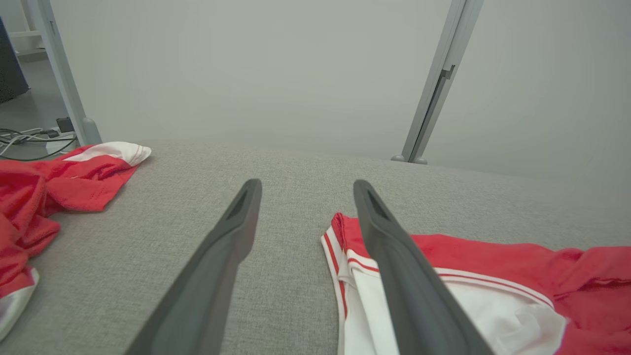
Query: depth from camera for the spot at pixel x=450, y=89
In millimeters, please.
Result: Around 610 mm.
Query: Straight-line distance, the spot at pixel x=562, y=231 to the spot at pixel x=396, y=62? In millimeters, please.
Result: Around 465 mm.
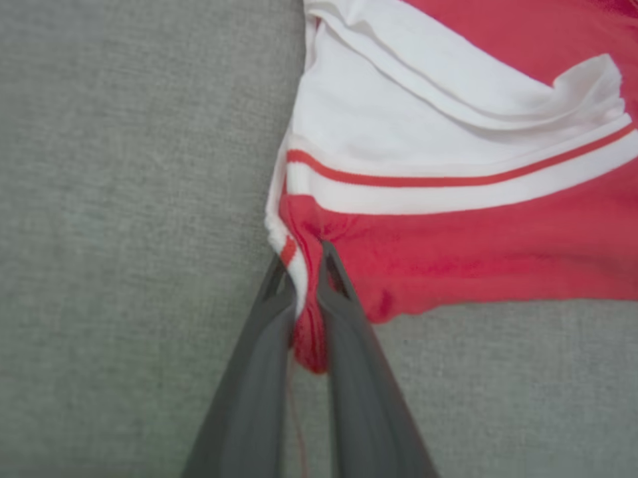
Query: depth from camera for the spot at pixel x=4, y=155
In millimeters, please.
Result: Around 101 mm.
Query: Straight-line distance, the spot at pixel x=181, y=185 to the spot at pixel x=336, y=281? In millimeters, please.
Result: Around 63 mm.
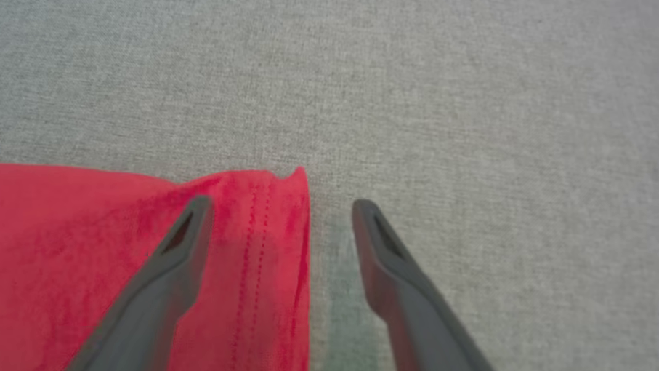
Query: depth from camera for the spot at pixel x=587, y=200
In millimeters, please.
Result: Around 148 mm.
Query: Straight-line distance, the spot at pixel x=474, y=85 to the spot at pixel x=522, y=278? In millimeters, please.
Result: Around 79 mm.
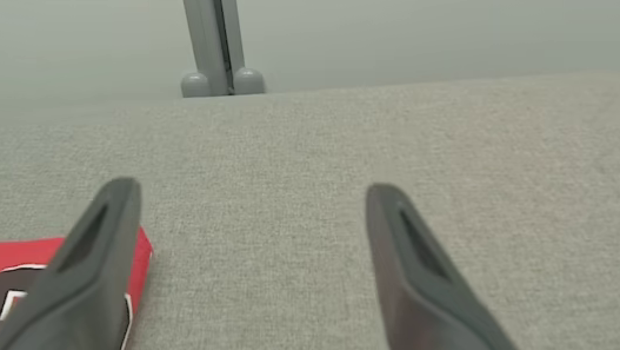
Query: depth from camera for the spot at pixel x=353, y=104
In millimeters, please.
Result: Around 434 mm.
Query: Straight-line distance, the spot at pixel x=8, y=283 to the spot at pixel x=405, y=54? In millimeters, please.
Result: Around 573 mm.
